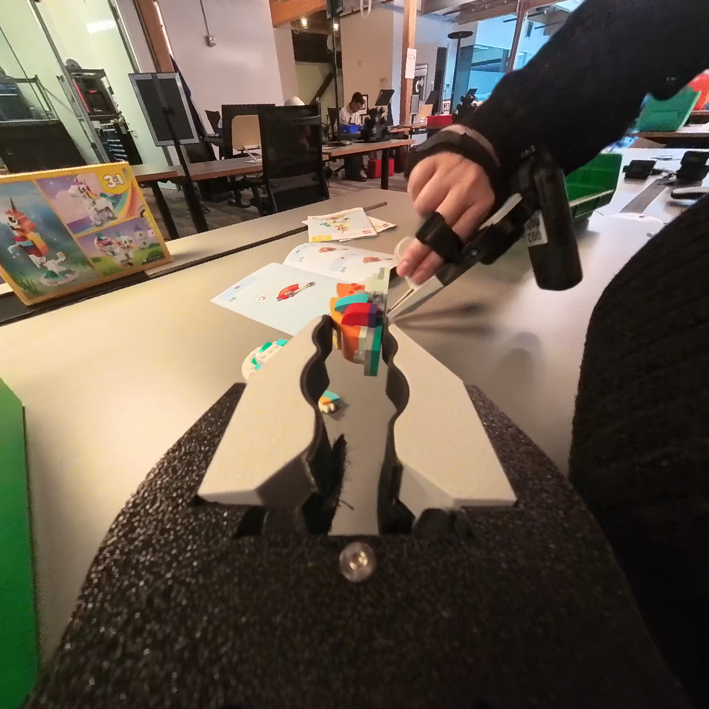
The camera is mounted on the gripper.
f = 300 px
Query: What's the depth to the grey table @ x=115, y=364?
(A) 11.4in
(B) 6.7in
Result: A
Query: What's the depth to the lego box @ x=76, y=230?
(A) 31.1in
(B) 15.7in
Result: B
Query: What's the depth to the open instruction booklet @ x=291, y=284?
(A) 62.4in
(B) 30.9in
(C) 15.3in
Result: C
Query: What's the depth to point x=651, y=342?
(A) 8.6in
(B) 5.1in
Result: B
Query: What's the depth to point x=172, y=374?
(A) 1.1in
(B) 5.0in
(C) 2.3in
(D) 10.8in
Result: D
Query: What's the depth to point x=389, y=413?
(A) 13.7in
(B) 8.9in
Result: B
